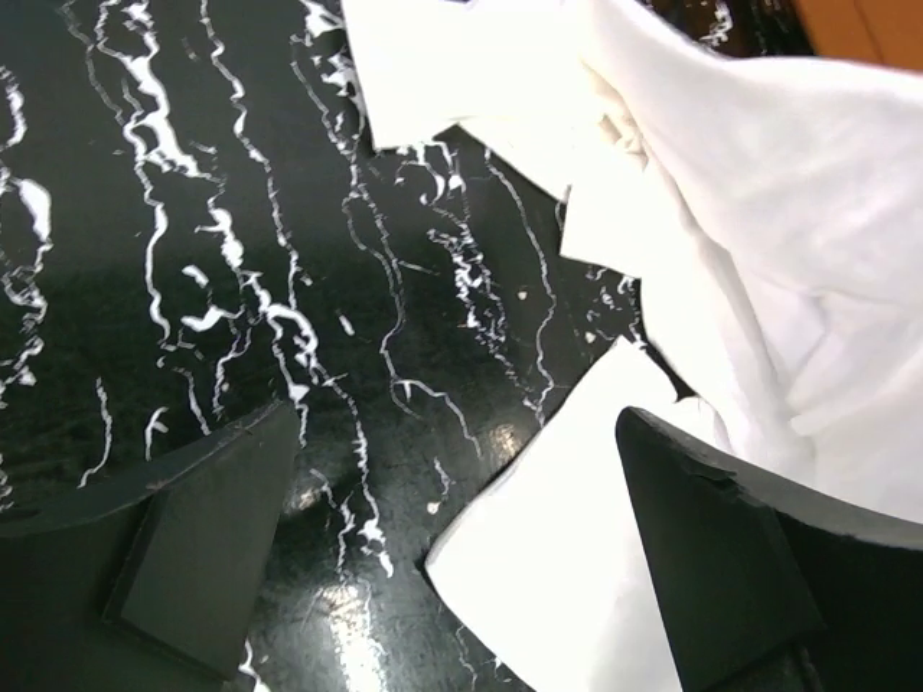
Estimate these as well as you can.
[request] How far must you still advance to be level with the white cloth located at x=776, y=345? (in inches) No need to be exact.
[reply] Approx. 6in.
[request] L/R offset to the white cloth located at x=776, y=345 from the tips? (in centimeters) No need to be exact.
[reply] Right by 19cm.
